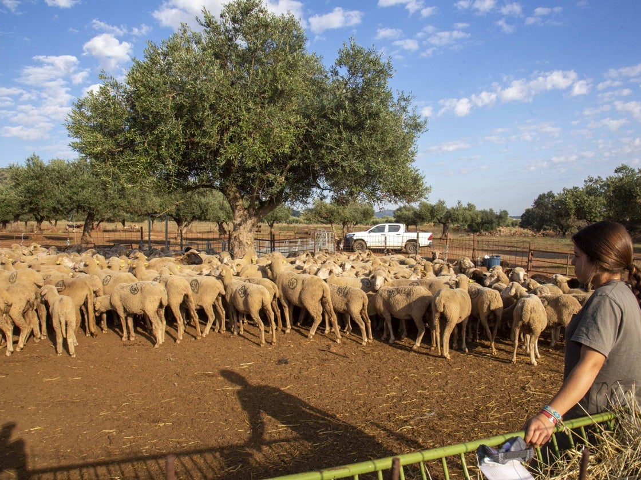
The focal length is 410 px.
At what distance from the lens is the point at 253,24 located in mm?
14970

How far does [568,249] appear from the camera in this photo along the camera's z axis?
33.8 m

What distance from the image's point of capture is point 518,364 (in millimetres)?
7332

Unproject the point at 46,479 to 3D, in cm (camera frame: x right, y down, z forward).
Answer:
(-271, 237, 409)

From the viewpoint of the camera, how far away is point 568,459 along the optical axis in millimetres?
2375

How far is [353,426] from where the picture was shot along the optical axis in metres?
5.18

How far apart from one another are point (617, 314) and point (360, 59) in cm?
1532

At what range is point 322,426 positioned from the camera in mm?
5172

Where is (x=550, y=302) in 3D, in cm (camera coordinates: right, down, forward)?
(452, 123, 814)

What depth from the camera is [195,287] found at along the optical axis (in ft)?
31.3

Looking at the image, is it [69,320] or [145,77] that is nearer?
[69,320]

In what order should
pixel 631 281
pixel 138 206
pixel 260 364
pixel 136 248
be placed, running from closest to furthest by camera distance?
pixel 631 281 < pixel 260 364 < pixel 136 248 < pixel 138 206

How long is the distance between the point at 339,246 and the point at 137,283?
67.7ft

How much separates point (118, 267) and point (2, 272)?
9.85 feet

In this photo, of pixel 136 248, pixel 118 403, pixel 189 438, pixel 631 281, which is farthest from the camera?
pixel 136 248

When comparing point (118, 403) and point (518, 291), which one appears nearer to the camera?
point (118, 403)

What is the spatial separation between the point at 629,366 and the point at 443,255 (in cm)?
2448

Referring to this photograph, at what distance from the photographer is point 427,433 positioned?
4980 mm

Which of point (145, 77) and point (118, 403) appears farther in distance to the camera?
point (145, 77)

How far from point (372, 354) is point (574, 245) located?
5779 millimetres

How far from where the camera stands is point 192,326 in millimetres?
9937

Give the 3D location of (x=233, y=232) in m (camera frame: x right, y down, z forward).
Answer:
(-3.62, -0.32, 17.28)

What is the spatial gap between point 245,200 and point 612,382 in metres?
17.2
